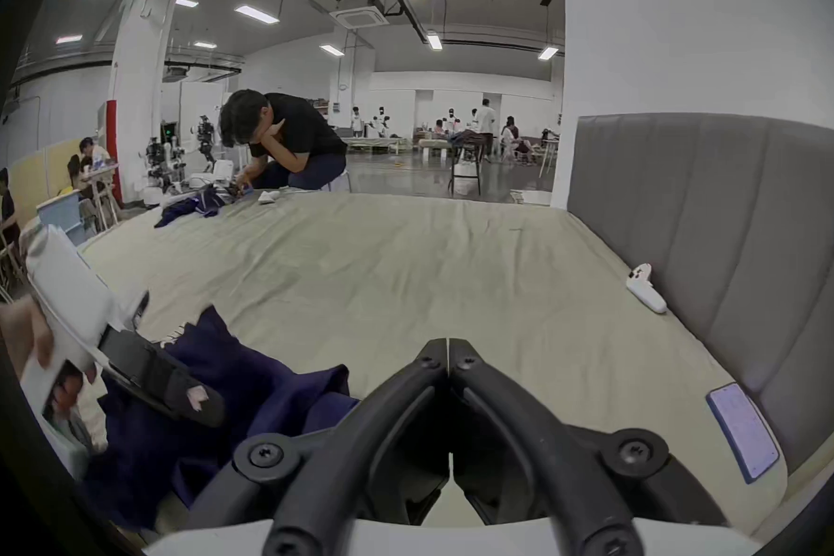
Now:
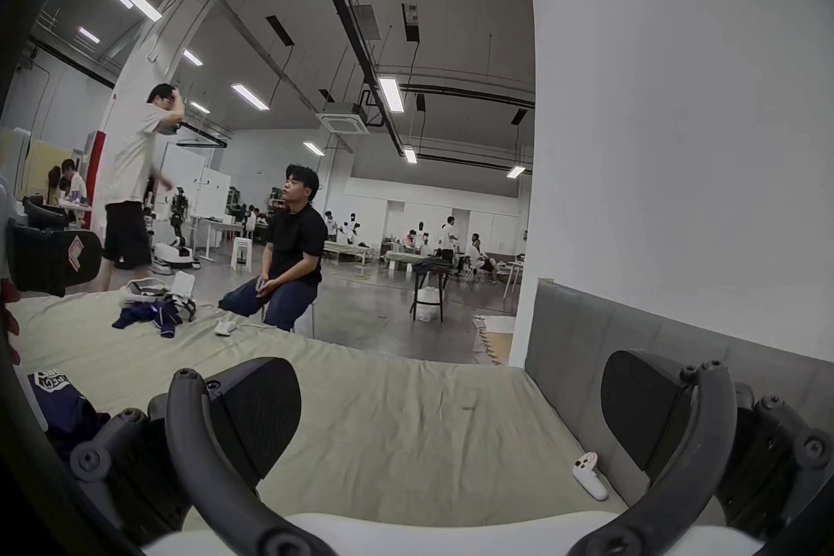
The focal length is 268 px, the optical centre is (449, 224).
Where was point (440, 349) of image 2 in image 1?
hidden
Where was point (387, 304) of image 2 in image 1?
[424, 183]
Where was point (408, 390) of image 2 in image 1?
[454, 218]
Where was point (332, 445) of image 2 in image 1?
[382, 258]
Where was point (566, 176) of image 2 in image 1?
[599, 23]
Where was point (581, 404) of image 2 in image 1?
[628, 222]
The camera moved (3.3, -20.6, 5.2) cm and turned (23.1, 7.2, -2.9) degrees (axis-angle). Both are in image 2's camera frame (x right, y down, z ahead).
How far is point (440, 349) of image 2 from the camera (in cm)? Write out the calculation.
In image 1: hidden, so can't triangulate
Depth ≈ 226.7 cm
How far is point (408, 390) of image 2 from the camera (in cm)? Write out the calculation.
In image 1: (454, 218)
Lens distortion: too large to triangulate
Depth ≈ 72.7 cm
